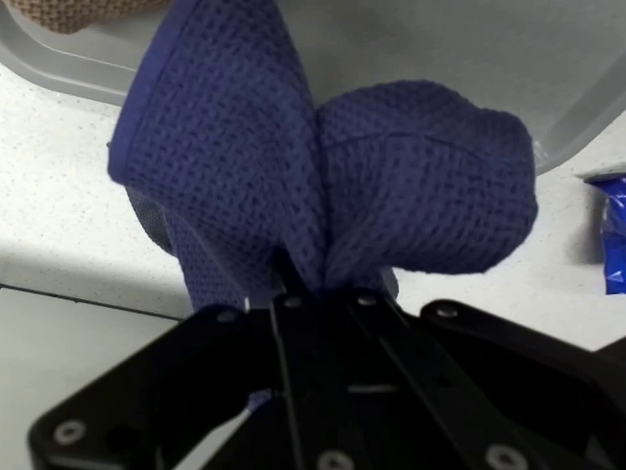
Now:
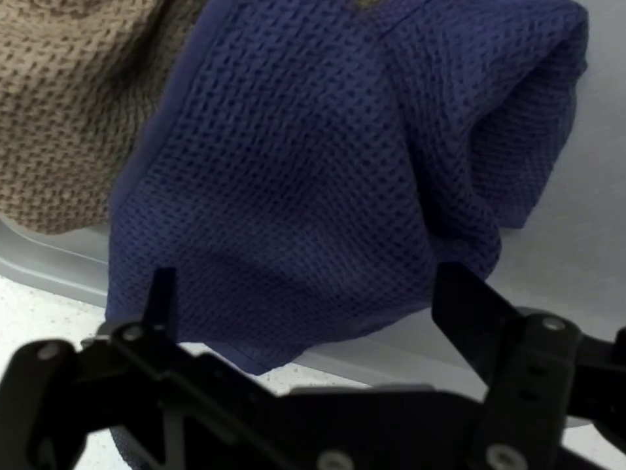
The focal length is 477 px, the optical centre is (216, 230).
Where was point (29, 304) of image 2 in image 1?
[55, 112]
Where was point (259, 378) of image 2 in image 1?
hidden
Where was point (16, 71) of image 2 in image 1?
out of view
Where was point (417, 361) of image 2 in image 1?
hidden
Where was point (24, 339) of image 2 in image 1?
[55, 145]
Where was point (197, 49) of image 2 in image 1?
out of view
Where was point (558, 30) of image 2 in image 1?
out of view
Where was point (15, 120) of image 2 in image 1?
out of view
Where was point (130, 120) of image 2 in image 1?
out of view
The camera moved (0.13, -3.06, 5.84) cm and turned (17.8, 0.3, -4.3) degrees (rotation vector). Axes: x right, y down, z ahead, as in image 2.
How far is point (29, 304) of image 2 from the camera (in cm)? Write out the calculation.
Match in image 1: (55, 112)
Lens distortion: small
With the camera's turn undone = (55, 112) rotated by (-17.8, -0.3, 4.3) degrees = (61, 251)
Parallax in y = 251 - 304 = -53 px
Pixels from centre = 251 - 230 = 21 px
Depth = (focal length * move down - pixels from centre * move ahead) / parallax = (477 * (-3.06) - 21 * 5.84) / (-53) = (-1459.62 - 122.64) / (-53) = -1582.26 / (-53) = 29.9 cm
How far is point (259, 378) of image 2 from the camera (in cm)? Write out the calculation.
Match in image 1: hidden, so can't triangulate
Depth by eye ≈ 31.7 cm
